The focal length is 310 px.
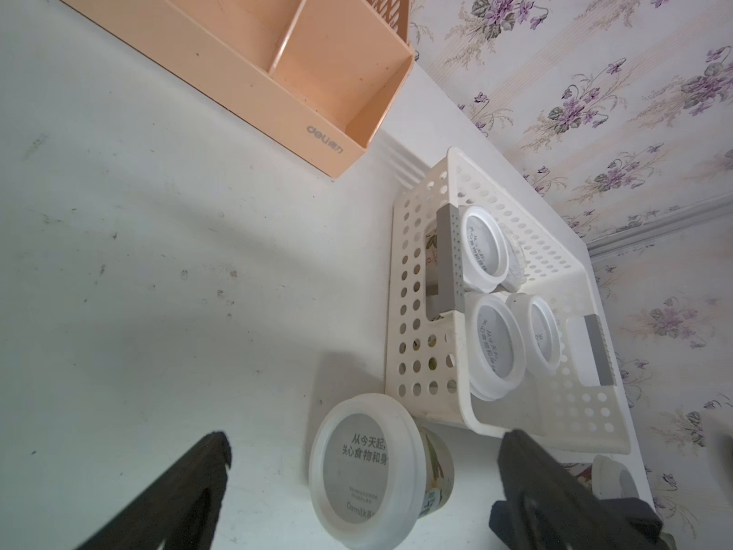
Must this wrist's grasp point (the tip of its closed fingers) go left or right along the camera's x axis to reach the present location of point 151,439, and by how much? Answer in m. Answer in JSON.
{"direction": "left", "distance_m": 0.103}

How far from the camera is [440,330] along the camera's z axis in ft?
0.689

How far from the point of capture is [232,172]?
21.4 centimetres

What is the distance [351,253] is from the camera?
0.262 m

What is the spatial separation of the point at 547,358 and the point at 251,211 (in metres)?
0.269

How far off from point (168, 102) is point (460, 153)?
0.222m

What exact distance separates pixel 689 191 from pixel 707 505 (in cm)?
59.1

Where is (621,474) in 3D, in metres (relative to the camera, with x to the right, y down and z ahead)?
(0.243, 0.177, 0.295)

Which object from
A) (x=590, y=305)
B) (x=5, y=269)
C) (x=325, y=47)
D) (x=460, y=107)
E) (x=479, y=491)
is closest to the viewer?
(x=5, y=269)

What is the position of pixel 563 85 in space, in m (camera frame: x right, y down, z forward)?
(0.329, -0.296, 0.511)

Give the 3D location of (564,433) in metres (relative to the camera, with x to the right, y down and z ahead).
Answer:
(0.231, 0.173, 0.362)

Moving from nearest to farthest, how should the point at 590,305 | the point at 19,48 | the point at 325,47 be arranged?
1. the point at 19,48
2. the point at 325,47
3. the point at 590,305

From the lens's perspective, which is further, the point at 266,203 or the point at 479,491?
the point at 479,491

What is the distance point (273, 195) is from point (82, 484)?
7.00 inches

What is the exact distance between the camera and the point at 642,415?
0.688 meters

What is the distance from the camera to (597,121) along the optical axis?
1.841 feet

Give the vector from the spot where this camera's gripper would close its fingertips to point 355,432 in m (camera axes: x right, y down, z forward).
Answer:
(-0.006, 0.031, 0.074)

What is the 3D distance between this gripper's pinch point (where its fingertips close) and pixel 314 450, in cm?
9.8

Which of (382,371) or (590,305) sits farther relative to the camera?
(590,305)

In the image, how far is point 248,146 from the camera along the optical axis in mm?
228

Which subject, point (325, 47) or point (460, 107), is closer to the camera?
point (325, 47)

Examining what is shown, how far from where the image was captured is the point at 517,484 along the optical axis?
0.086 metres

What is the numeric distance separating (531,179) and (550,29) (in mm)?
287

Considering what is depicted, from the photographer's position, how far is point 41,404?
5.07 inches

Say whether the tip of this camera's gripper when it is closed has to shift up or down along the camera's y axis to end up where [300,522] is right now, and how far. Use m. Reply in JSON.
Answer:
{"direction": "down", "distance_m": 0.084}

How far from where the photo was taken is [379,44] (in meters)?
0.227

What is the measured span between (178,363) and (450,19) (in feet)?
1.732
